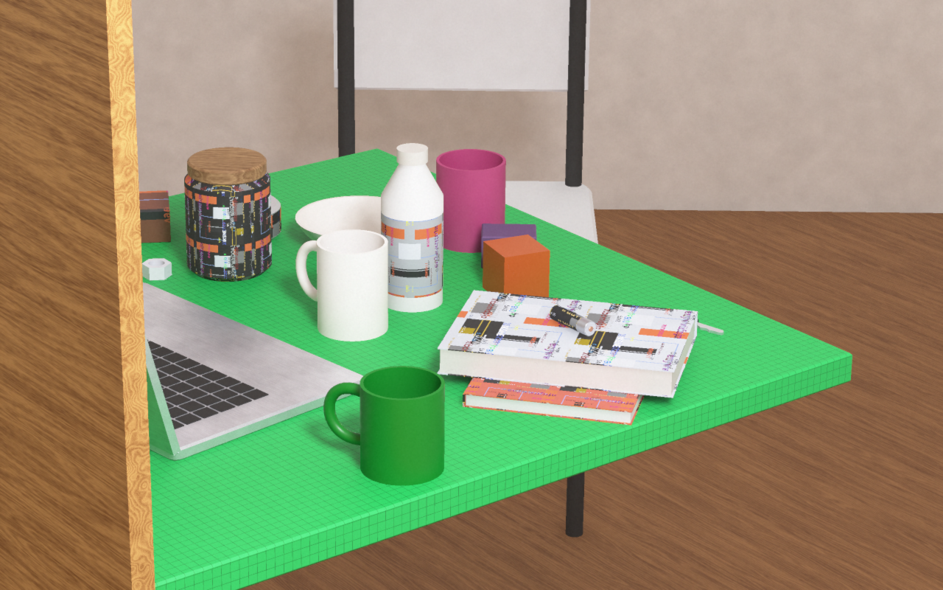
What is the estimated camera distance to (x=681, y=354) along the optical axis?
2.282 m

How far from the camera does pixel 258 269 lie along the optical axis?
2521 mm

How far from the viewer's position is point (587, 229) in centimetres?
403.2

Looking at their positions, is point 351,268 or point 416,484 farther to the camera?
point 351,268

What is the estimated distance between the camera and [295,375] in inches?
89.50

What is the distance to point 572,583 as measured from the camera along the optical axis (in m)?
3.894

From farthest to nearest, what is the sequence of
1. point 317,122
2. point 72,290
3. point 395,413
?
point 317,122, point 395,413, point 72,290

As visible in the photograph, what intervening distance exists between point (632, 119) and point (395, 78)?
1.330 meters

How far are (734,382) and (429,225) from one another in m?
0.338

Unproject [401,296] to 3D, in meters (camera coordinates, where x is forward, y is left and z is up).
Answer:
(2.443, 0.068, -0.001)

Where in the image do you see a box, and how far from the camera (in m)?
(155,217), 2.608 m

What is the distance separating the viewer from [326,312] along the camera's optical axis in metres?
2.378

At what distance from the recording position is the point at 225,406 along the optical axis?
220.5 centimetres

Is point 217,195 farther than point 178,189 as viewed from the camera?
No

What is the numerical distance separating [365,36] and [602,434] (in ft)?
6.711

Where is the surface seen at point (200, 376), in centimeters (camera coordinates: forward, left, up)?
(226.8, 24.3, -7.3)

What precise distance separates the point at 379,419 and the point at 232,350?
292 mm

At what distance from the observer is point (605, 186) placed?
546.8 cm

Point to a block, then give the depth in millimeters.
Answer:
(516, 266), 2460 millimeters
